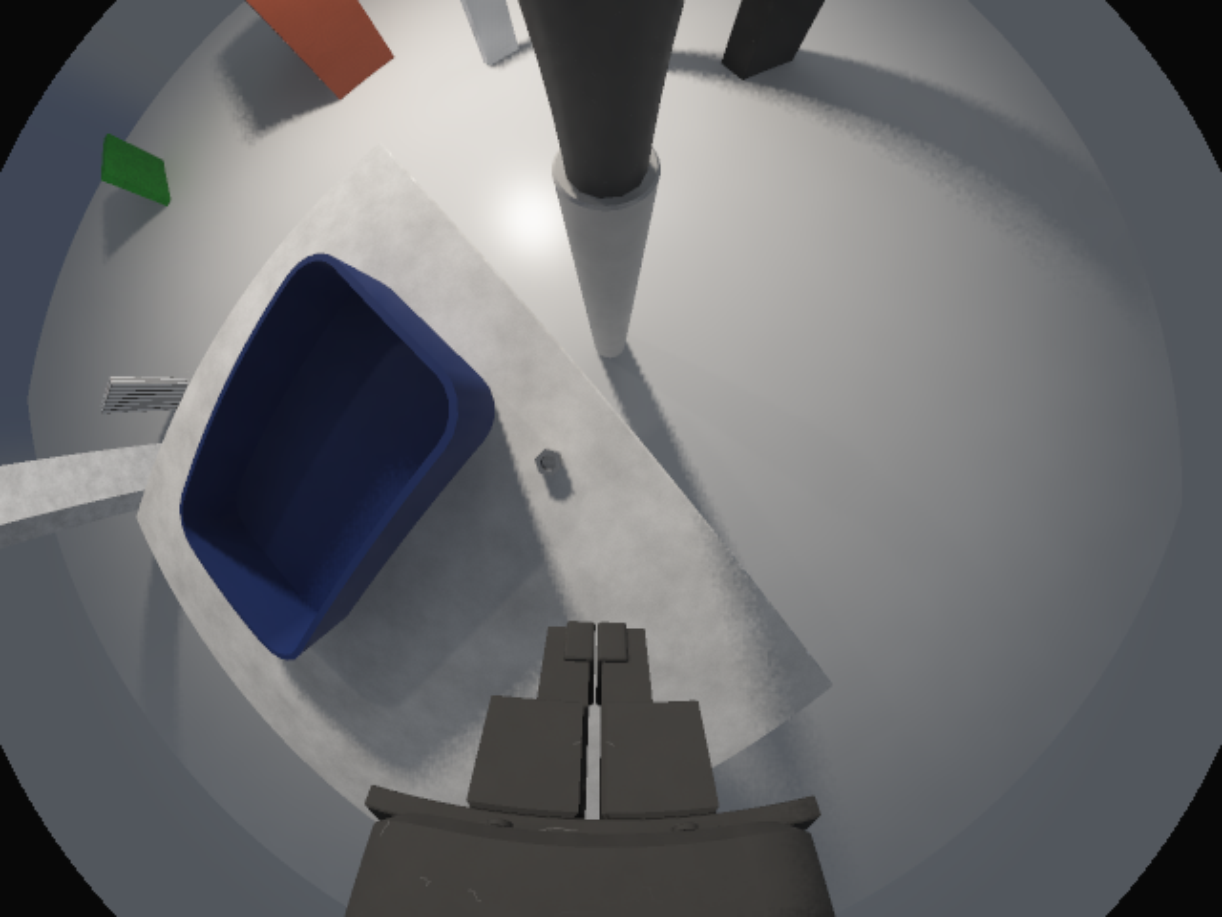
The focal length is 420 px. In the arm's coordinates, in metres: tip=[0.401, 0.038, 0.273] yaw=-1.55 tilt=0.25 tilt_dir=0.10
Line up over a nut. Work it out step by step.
Nut: at (547, 470)
Going straight down, the gripper lands at: (605, 505)
Offset right in the image ~ -0.045 m
Offset up in the image ~ 0.028 m
Image right, in the arm's axes = (cos(yaw), sin(yaw)) = (cos(-1.55), sin(-1.55)) = (0.021, -1.000)
Image up, in the arm's axes = (-sin(yaw), cos(yaw)) = (1.000, 0.021)
Move = offset right * image right + offset up * image up = -0.045 * (0.021, -1.000) + 0.028 * (1.000, 0.021) = (0.027, 0.046) m
Target = tip + move = (0.401, 0.038) + (0.027, 0.046) = (0.428, 0.084) m
Distance to move = sqrt(0.027**2 + 0.046**2) = 0.053 m
Lined up to begin with (within 0.02 m)? 0.053 >= 0.02, so no
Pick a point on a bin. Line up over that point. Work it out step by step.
Bin: at (325, 451)
Going straight down, the gripper lands at: (605, 505)
Offset right in the image ~ -0.260 m
Offset up in the image ~ 0.036 m
Image right, in the arm's axes = (cos(yaw), sin(yaw)) = (cos(-1.55), sin(-1.55)) = (0.021, -1.000)
Image up, in the arm's axes = (-sin(yaw), cos(yaw)) = (1.000, 0.021)
Move = offset right * image right + offset up * image up = -0.260 * (0.021, -1.000) + 0.036 * (1.000, 0.021) = (0.031, 0.261) m
Target = tip + move = (0.401, 0.038) + (0.031, 0.261) = (0.432, 0.299) m
Distance to move = sqrt(0.031**2 + 0.261**2) = 0.263 m
Lined up to begin with (within 0.02 m)? 0.263 >= 0.02, so no
